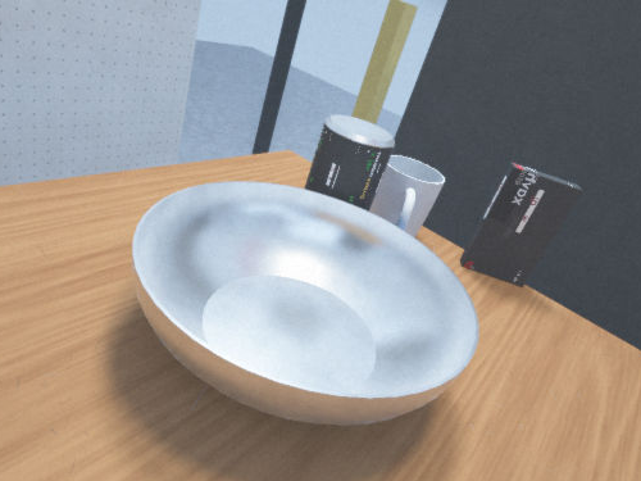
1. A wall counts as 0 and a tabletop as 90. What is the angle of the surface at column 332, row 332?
About 90 deg.
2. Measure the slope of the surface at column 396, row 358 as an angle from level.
About 31 deg.
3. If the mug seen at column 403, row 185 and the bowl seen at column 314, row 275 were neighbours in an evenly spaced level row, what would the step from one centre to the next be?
About 9.7 inches.
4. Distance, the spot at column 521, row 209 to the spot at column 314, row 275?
About 9.2 inches.
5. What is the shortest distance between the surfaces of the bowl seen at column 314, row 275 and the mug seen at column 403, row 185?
About 2.6 inches.
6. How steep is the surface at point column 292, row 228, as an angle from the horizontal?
About 51 deg.
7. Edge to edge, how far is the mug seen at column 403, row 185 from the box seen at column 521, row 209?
About 2.0 inches.
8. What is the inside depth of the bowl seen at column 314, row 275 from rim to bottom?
About 2.4 inches.
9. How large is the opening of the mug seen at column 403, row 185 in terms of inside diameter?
About 2.6 inches.
